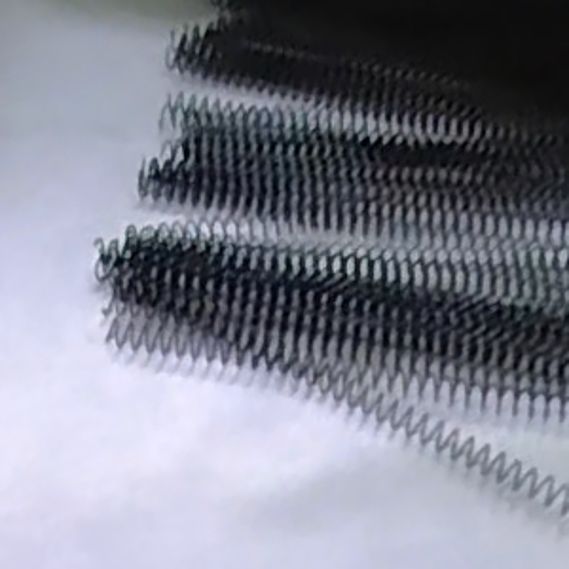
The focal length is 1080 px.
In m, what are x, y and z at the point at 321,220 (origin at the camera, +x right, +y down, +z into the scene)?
(0.017, -0.030, 0.508)

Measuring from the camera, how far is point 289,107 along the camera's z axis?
21.88 inches

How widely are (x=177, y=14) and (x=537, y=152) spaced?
0.679ft

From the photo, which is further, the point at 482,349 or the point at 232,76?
the point at 232,76

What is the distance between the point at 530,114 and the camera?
56.8 centimetres

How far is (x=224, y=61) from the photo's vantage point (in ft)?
1.89

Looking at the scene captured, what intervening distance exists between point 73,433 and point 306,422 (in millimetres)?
94

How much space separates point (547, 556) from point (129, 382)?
17.1 cm

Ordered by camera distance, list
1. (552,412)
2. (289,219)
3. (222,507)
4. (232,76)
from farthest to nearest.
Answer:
(232,76) → (289,219) → (552,412) → (222,507)

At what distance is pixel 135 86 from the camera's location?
1.823 feet

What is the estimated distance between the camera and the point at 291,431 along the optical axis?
1.432 feet

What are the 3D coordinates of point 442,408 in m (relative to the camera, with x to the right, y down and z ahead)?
(0.064, 0.050, 0.454)

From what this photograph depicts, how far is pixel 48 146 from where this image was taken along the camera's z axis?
513 mm

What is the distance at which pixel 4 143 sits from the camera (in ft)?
1.68

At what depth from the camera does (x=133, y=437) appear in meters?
0.42

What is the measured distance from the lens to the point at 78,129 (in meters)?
0.53

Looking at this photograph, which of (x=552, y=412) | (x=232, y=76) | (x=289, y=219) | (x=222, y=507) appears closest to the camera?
(x=222, y=507)

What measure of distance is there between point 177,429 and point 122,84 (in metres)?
0.21

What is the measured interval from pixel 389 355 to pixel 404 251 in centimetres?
5.9

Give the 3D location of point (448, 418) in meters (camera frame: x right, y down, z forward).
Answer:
(0.066, 0.054, 0.450)

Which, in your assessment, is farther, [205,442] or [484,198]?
[484,198]

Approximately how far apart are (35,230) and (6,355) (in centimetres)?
6.6

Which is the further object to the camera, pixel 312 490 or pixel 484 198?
pixel 484 198
